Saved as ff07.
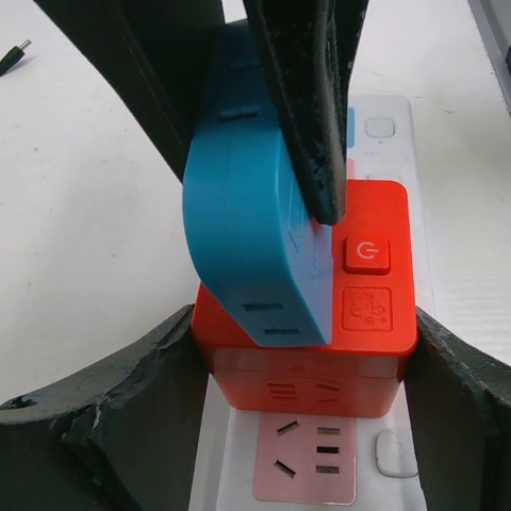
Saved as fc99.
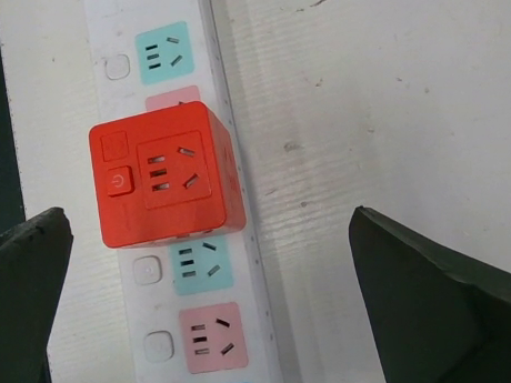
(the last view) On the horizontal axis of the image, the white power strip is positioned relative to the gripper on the left.
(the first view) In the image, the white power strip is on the right.
